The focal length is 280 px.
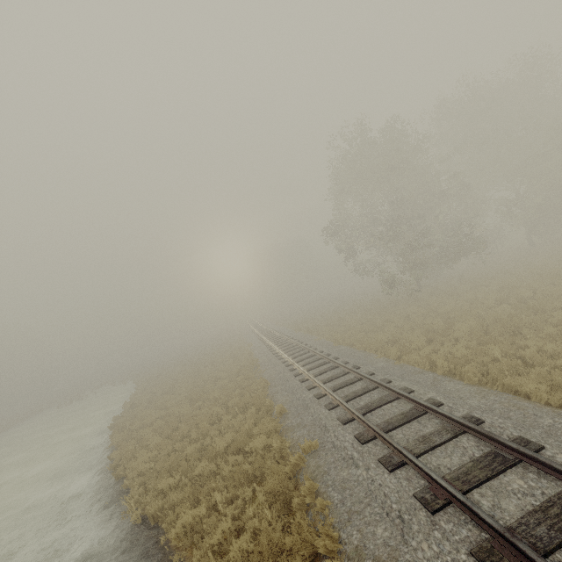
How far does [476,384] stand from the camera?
28.7 ft

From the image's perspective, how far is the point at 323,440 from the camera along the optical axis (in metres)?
8.07

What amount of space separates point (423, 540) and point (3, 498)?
21026mm

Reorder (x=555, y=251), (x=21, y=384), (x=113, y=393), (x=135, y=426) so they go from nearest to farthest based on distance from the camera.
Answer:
(x=135, y=426), (x=555, y=251), (x=113, y=393), (x=21, y=384)

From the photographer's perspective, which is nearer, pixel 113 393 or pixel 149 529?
pixel 149 529

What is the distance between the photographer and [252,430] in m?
10.7

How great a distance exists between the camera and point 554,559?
3482 mm

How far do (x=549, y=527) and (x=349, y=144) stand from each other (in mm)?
26160

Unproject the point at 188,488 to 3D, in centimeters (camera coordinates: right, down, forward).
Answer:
(-261, 585, 792)

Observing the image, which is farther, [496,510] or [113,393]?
[113,393]

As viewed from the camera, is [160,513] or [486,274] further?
[486,274]

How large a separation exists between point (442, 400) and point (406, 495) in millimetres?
3375

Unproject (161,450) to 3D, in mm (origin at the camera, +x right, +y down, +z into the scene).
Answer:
(-4949, 7015, 11602)

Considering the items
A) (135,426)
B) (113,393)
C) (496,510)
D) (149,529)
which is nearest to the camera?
(496,510)

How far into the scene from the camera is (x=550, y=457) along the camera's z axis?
488 cm

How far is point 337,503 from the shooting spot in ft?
18.7

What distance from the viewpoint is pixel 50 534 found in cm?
956

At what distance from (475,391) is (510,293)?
11683 millimetres

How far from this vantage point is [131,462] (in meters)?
11.6

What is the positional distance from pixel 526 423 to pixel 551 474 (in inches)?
71.2

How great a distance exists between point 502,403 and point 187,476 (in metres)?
9.57
